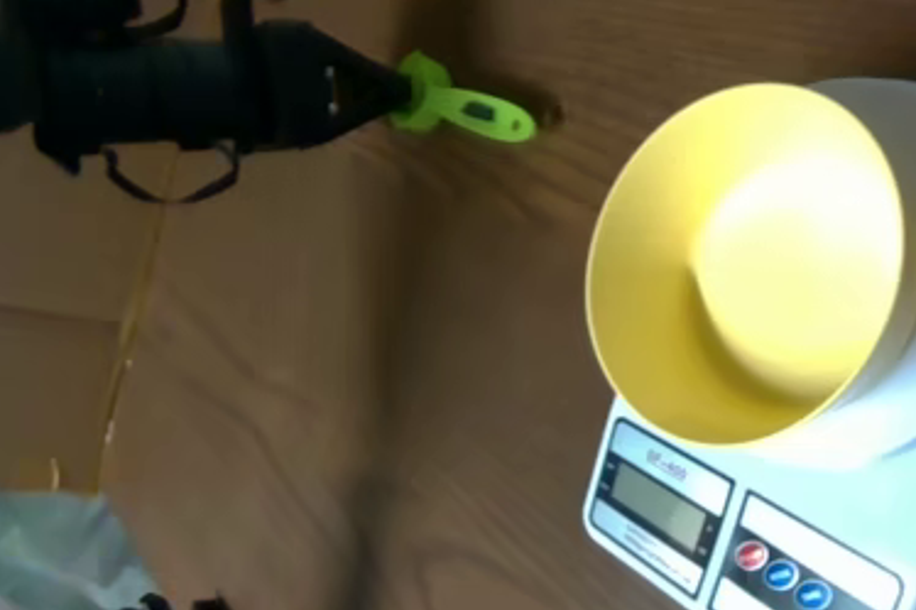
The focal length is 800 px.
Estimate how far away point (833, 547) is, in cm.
28.5
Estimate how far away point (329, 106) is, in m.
0.466
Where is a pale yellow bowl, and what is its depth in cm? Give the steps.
Pixel: (750, 280)
Endpoints: (671, 118), (819, 413)
Size in the image = sqrt((819 - 671)^2 + (413 - 118)^2) = 330 px
Physical size: about 11.5 cm
Distance from the camera = focal length * physical size / size in the image = 800 * 11.5 / 330 = 27.9 cm
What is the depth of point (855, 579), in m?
0.279
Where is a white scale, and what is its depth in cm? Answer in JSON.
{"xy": [794, 532], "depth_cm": 29.7}
